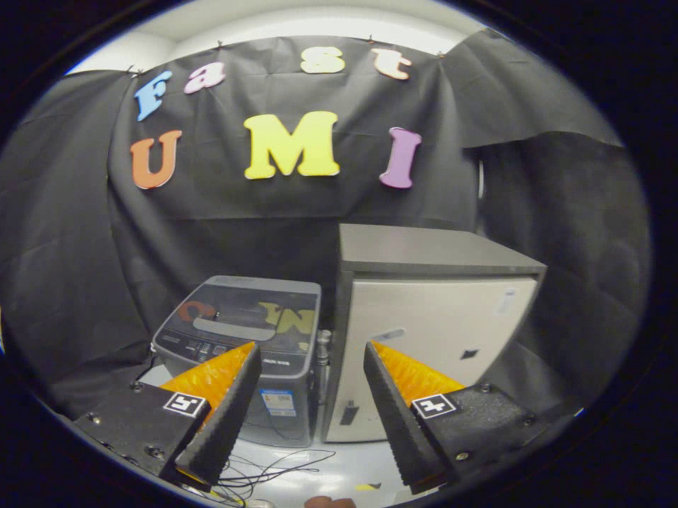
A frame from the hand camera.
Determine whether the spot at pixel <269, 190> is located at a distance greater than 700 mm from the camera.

no

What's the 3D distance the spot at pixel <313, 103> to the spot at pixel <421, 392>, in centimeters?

47.4 cm

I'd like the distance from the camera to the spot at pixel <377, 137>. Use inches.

14.3 in

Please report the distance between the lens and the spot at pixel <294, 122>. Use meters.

0.340 m

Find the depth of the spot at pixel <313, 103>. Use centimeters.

33.1 cm

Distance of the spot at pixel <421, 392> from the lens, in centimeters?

8.1 cm

